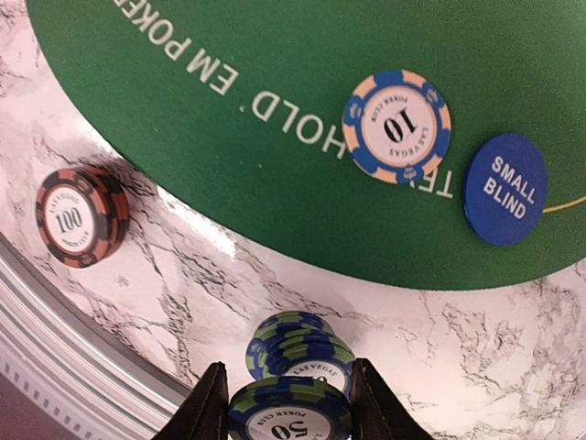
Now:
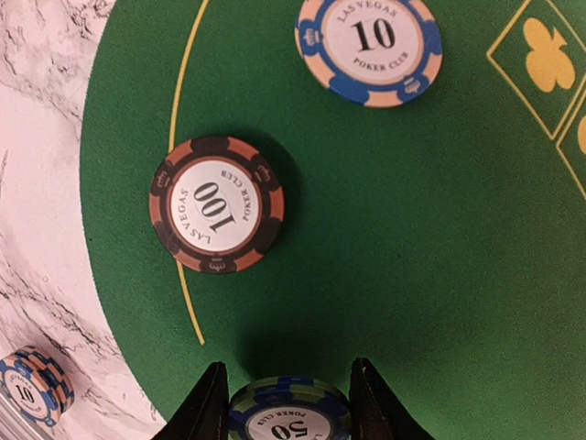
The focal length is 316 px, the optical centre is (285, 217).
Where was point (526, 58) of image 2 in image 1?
out of view
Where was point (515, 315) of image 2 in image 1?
out of view
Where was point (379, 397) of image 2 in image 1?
on the gripper
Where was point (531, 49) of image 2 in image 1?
out of view
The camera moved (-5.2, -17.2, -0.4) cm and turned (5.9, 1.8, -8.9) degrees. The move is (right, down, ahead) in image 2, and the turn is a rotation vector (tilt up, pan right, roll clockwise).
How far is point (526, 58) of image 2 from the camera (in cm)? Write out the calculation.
In image 1: out of view, so can't triangulate
Depth ≈ 8.5 cm
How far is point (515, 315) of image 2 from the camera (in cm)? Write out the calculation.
In image 1: out of view, so can't triangulate
Depth ≈ 10.1 cm
